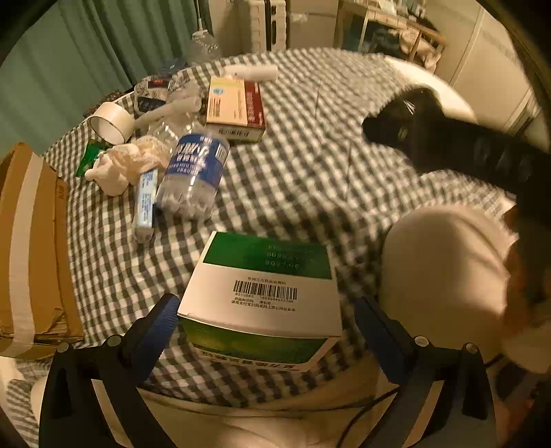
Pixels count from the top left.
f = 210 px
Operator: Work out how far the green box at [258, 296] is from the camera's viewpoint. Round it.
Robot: about 12 centimetres
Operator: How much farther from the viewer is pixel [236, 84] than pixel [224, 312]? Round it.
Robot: about 13 centimetres
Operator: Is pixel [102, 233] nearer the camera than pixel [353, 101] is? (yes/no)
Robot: yes
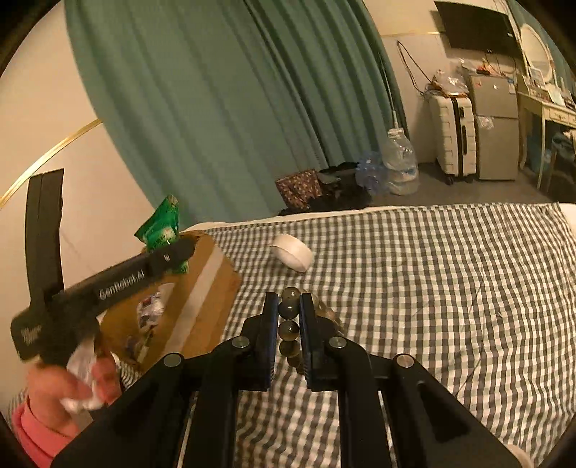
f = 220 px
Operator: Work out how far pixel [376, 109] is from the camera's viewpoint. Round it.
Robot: about 153 centimetres
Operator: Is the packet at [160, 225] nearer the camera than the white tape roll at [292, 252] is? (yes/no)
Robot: yes
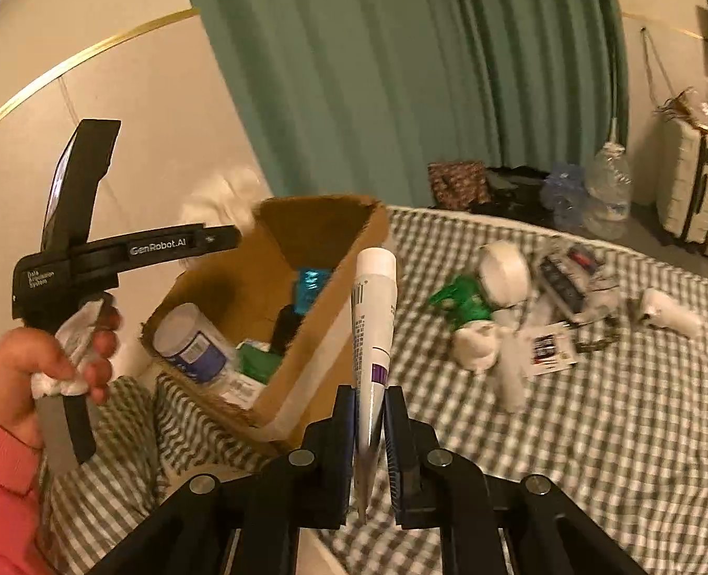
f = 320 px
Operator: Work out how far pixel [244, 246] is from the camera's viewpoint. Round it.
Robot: about 46 centimetres
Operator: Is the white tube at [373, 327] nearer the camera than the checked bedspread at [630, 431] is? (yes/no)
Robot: yes
